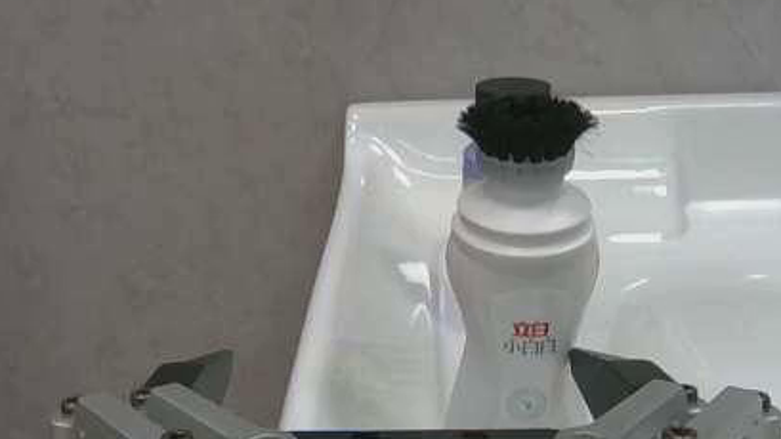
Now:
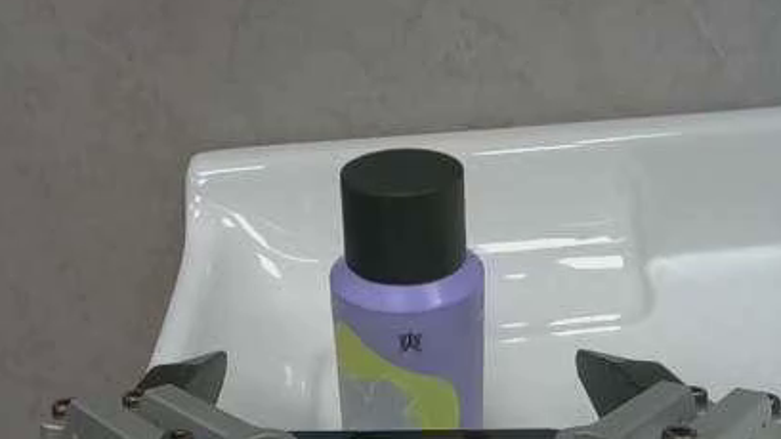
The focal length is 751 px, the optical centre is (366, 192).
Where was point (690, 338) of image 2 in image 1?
[712, 252]
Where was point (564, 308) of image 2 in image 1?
[618, 227]
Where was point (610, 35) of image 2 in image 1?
[665, 30]
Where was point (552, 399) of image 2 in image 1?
[604, 281]
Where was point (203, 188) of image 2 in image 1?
[357, 120]
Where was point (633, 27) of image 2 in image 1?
[683, 25]
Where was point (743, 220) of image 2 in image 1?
[764, 176]
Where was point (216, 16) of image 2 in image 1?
[375, 5]
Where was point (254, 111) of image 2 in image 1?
[395, 76]
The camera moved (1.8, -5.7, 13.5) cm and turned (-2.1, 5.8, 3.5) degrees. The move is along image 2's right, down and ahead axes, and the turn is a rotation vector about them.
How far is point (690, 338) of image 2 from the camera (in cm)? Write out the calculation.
In image 1: (712, 252)
Lens distortion: small
Without the rotation = (712, 252) rotated by (2.1, -5.8, -3.5) degrees = (625, 204)
Shift in y = 204 − 338 = -134 px
Pixels from centre = 204 − 192 = 12 px
Depth = (focal length × move down − pixels from centre × move ahead) ÷ shift = (751 × (-5.7) − 12 × 13.5) ÷ (-134) = (-4280.7 − 162) ÷ (-134) = -4442.7 ÷ (-134) = 33.2 cm
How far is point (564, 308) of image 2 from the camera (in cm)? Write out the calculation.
In image 1: (618, 227)
Lens distortion: small
Without the rotation = (618, 227) rotated by (2.1, -5.8, -3.5) degrees = (537, 186)
Shift in y = 186 − 308 = -122 px
Pixels from centre = 186 − 192 = -6 px
Depth = (focal length × move down − pixels from centre × move ahead) ÷ shift = (751 × (-5.7) − (-6) × 13.5) ÷ (-122) = (-4280.7 − (-81)) ÷ (-122) = -4199.7 ÷ (-122) = 34.4 cm
